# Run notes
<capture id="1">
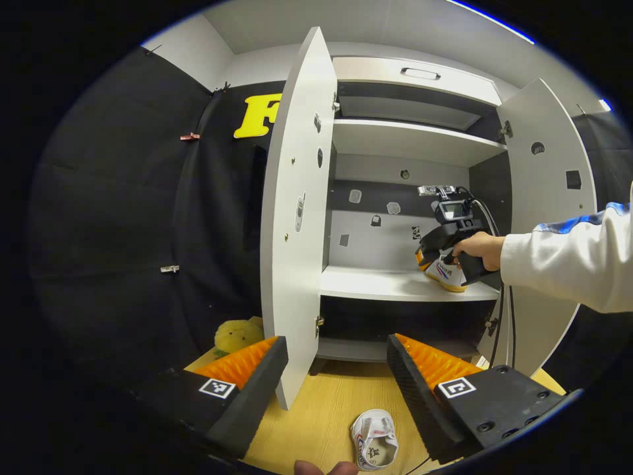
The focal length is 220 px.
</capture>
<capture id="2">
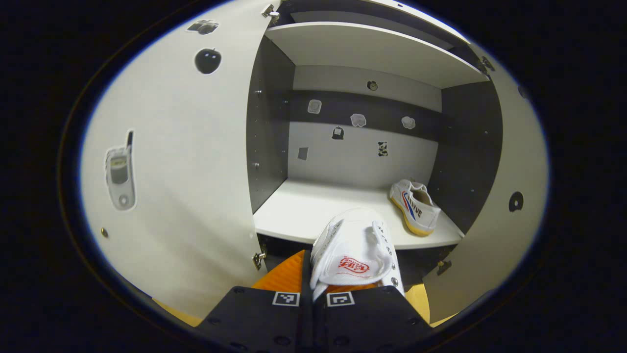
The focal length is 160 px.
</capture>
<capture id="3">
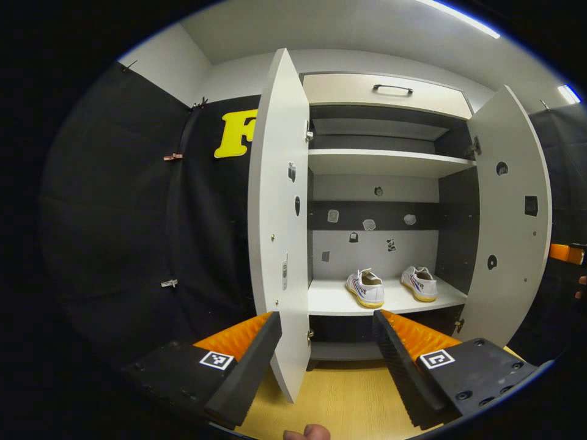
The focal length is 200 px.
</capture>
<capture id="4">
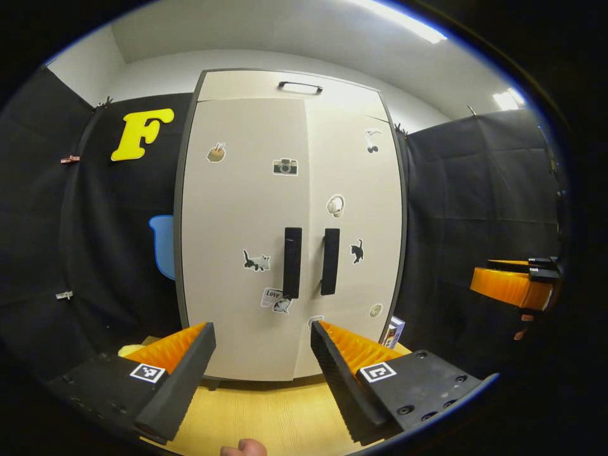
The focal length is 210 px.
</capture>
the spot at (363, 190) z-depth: 0.409 meters
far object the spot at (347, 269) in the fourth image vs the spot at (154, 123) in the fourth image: the spot at (154, 123) in the fourth image
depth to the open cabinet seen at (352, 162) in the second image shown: 0.471 meters
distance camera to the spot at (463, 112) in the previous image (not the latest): 0.313 meters
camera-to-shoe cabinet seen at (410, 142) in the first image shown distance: 0.481 meters
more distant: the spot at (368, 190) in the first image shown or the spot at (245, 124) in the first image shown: the spot at (245, 124) in the first image shown
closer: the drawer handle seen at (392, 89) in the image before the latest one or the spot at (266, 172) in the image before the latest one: the spot at (266, 172) in the image before the latest one
